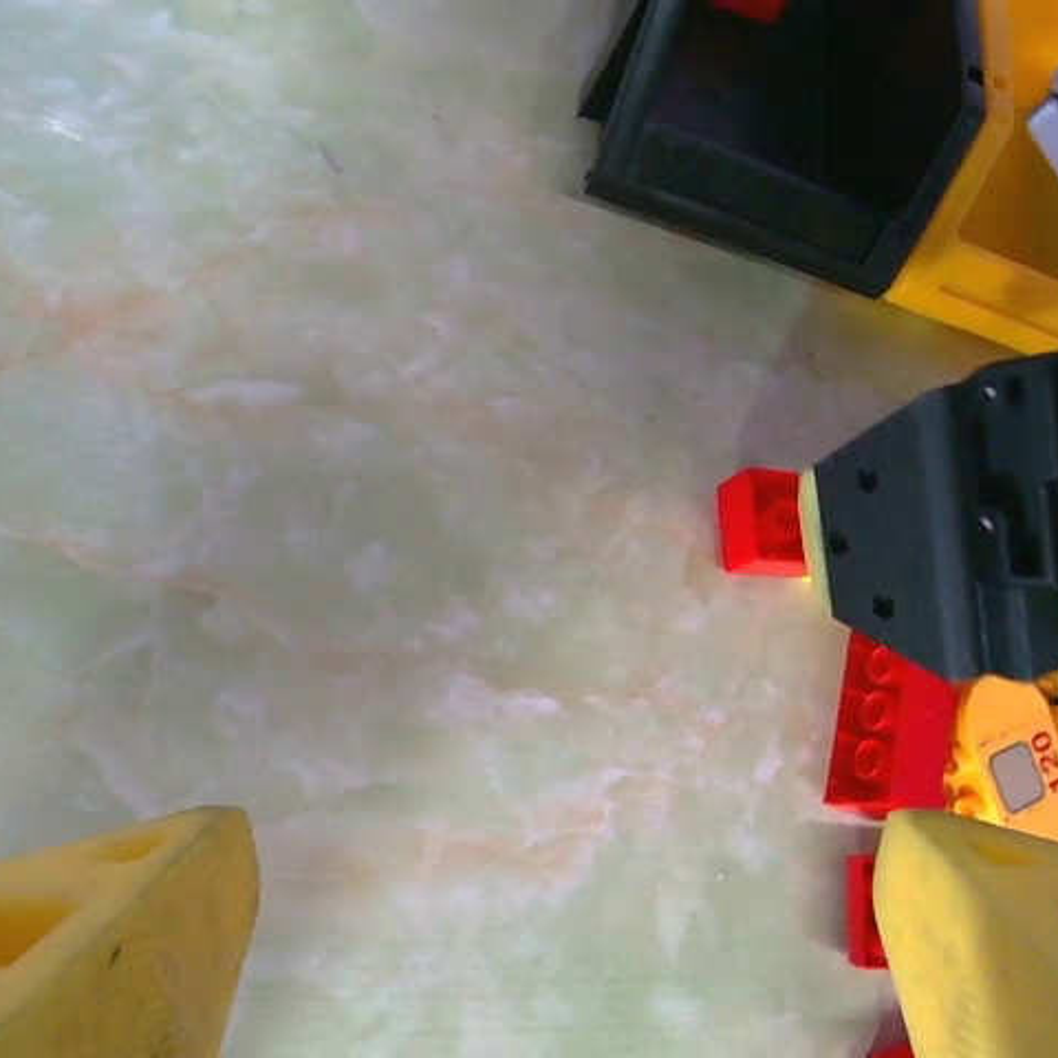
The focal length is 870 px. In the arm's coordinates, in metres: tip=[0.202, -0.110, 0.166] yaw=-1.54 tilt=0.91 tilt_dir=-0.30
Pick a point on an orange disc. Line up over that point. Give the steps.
Orange disc: at (1019, 770)
Where the gripper would land: (345, 812)
Error right in the image ≈ 0.208 m
Error up in the image ≈ 0.017 m
Image right, in the arm's axes = (cos(yaw), sin(yaw)) = (cos(-1.54), sin(-1.54)) = (0.031, -1.000)
Image up, in the arm's axes = (-sin(yaw), cos(yaw)) = (1.000, 0.031)
Move = error right · image right + error up · image up = 0.208 · (0.031, -1.000) + 0.017 · (1.000, 0.031) = (0.023, -0.207) m
Target = tip + move = (0.202, -0.110) + (0.023, -0.207) = (0.225, -0.317) m
Length of the move = √(0.023² + (-0.207)²) = 0.208 m
Already lined up (within 0.02 m)? 0.208 ≥ 0.02, so no
